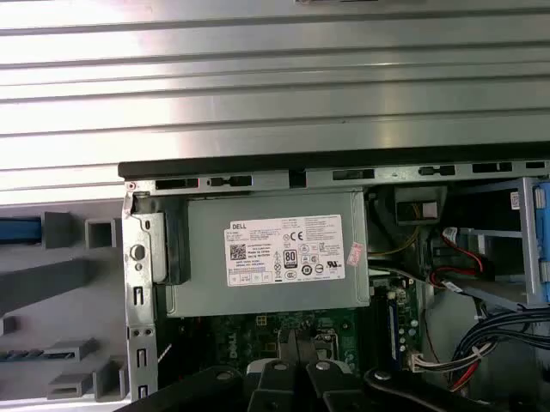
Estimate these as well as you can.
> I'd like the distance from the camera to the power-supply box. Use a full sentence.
The power-supply box lies at roughly 22.3 centimeters from the camera.
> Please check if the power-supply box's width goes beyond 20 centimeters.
No.
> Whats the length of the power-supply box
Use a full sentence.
Along its longest axis, the power-supply box measures 11.5 centimeters.
